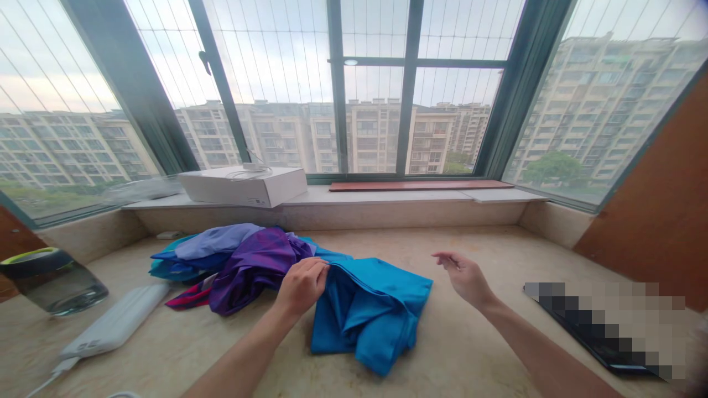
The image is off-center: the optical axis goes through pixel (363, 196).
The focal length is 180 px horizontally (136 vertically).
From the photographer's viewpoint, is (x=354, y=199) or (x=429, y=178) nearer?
(x=354, y=199)

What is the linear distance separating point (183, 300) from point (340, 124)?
34.26 inches

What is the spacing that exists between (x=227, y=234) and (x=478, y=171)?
117.6 cm

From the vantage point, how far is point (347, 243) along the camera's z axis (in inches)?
24.33

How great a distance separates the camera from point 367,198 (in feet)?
2.233

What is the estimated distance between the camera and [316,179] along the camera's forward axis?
84.2 centimetres

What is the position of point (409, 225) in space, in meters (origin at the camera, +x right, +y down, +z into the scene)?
(0.193, 0.162, 0.732)

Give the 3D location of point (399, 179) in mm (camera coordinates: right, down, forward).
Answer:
(183, -108, 876)

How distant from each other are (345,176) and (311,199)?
0.278 metres

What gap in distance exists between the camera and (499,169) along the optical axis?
88.5 centimetres

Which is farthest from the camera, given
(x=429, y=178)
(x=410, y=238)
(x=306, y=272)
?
(x=429, y=178)

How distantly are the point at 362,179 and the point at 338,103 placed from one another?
1.440 feet

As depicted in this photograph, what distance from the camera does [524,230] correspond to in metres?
0.714

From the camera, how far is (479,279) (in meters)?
0.314

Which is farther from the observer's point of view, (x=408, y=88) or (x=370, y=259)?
(x=408, y=88)

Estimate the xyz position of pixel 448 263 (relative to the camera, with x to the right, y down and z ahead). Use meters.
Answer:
(0.179, 0.187, 0.365)

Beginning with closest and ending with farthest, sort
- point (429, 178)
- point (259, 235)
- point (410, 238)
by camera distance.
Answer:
point (259, 235), point (410, 238), point (429, 178)

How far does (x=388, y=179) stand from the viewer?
881mm

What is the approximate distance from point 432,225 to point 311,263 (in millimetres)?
537

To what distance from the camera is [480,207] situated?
2.329 feet

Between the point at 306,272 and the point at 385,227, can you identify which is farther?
the point at 385,227

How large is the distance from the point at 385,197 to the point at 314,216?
29.2 centimetres

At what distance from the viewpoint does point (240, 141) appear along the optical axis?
2.460 feet
